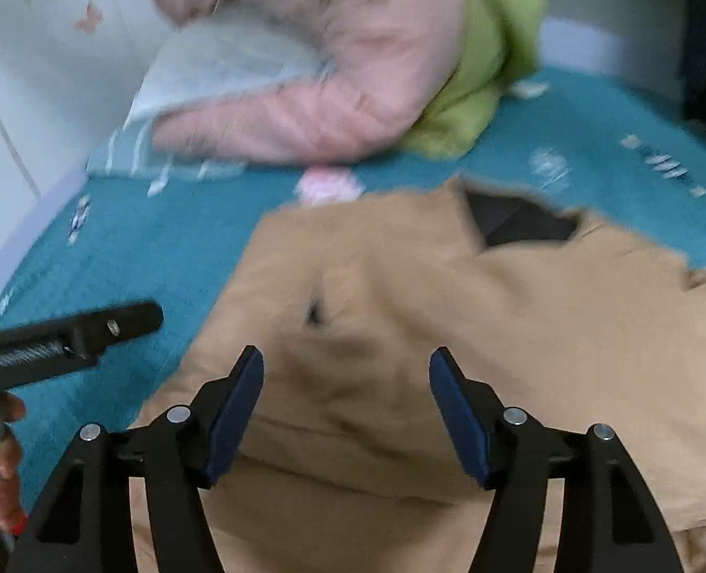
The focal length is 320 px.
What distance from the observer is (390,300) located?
0.771ft

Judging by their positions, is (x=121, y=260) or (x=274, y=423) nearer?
(x=274, y=423)

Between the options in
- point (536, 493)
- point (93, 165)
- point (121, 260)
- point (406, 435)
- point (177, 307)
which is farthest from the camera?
point (93, 165)

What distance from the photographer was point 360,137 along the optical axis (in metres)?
0.329

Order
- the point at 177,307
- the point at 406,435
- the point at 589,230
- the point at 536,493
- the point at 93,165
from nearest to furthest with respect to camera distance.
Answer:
the point at 536,493
the point at 406,435
the point at 589,230
the point at 177,307
the point at 93,165

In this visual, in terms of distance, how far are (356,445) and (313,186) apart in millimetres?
298

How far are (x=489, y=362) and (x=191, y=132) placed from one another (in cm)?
47.7

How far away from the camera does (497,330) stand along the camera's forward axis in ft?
0.674

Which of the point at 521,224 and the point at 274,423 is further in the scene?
the point at 521,224

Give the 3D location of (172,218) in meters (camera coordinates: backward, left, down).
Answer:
(-0.399, 0.254, -0.094)

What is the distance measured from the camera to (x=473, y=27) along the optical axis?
286 mm

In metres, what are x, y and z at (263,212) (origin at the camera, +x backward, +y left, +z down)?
(-0.361, 0.104, -0.085)

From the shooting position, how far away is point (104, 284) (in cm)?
33.8

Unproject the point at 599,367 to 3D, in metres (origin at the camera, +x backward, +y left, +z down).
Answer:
(-0.166, -0.165, 0.056)

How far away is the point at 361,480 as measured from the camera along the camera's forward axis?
0.152 meters

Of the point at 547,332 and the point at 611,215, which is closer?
the point at 547,332

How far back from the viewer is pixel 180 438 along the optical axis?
0.222 ft

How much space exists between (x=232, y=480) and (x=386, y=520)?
0.296ft

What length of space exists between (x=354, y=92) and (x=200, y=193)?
0.881 ft

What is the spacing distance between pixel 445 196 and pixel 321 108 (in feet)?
0.561

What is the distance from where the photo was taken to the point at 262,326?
231 millimetres

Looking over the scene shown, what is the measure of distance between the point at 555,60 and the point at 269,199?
0.848 m

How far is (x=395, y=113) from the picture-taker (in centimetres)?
30.0
